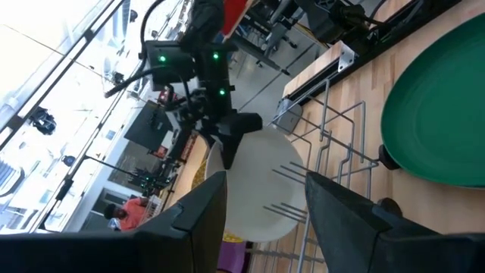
<question>Pulling the green plate near column 433, row 113 to centre it in the picture: is the trailing edge its left or right side? Answer in JSON.</question>
<answer>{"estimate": "right"}</answer>
<question>In photo terms, if a rope tied to the green plate near column 433, row 113 is pulled leftwards, does the green plate near column 433, row 113 move away from the centre or toward the centre? Answer in JSON.</question>
<answer>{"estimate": "toward the centre"}</answer>
